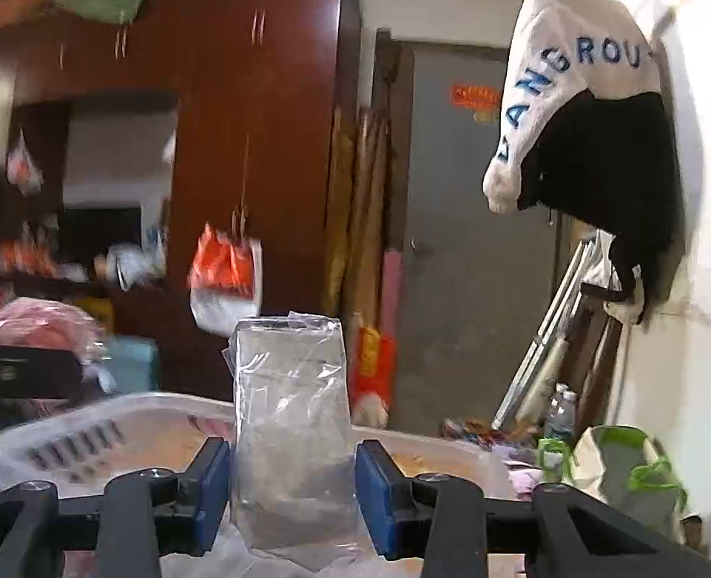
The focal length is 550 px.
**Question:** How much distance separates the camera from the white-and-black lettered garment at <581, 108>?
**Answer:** 1.12 m

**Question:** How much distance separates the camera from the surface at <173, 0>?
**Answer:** 2.46 m

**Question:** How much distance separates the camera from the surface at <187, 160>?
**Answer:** 2.49 m

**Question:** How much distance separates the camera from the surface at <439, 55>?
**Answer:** 2.62 m

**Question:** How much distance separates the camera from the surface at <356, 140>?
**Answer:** 2.69 m

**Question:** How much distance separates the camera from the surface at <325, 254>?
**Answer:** 2.42 m

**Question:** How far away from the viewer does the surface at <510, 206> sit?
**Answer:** 1.18 m

